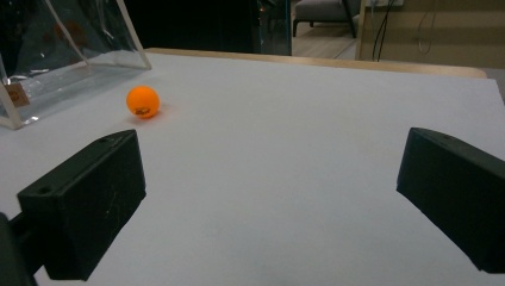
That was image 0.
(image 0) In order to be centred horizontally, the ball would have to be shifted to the right.
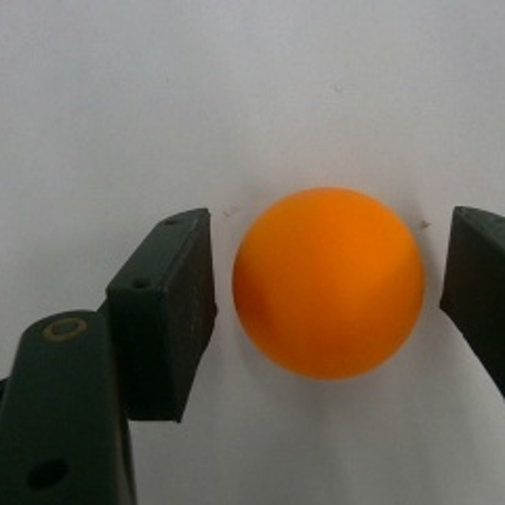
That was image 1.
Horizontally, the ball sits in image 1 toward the right.
